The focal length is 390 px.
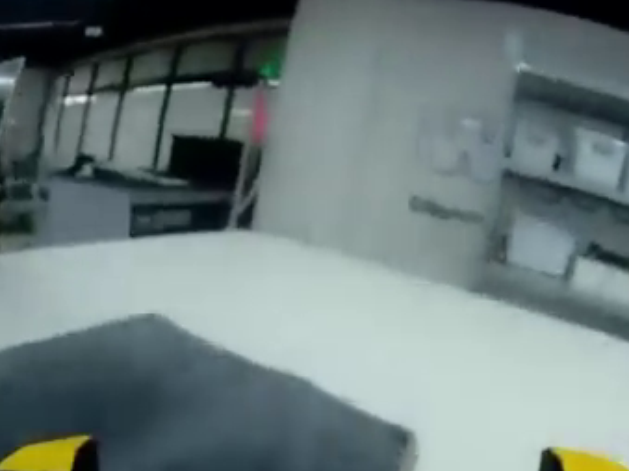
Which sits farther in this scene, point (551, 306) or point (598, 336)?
point (551, 306)

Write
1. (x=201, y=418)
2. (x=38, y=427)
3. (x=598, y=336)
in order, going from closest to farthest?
1. (x=38, y=427)
2. (x=201, y=418)
3. (x=598, y=336)

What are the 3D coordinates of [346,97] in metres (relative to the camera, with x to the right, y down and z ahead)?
(0.231, -1.009, 2.747)

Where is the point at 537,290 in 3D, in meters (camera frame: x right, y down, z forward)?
(1.352, 0.306, 2.108)

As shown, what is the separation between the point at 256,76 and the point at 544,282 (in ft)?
10.336

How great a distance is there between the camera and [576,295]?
185.2 cm

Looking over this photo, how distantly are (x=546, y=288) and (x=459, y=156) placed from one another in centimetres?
108.1

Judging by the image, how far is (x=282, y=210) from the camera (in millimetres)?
2928

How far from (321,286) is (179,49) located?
4.332 m

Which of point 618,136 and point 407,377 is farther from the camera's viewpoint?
point 618,136

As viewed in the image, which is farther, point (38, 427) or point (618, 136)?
point (618, 136)

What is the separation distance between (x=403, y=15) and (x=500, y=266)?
6.447 feet

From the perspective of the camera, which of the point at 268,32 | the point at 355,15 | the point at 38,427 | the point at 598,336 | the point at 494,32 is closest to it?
the point at 38,427

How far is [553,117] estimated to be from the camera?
2138 millimetres

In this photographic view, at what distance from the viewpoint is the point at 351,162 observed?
2.768 meters

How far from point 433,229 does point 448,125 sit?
2.418 feet

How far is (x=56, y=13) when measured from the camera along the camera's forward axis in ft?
1.781

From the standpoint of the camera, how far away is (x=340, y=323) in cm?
59.7

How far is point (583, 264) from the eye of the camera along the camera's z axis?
1.922m

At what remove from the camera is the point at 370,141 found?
2.773 meters

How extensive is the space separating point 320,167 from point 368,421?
2591 millimetres

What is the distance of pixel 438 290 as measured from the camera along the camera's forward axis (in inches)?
37.09

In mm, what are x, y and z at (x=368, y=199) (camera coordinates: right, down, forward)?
(385, -261, 2806)
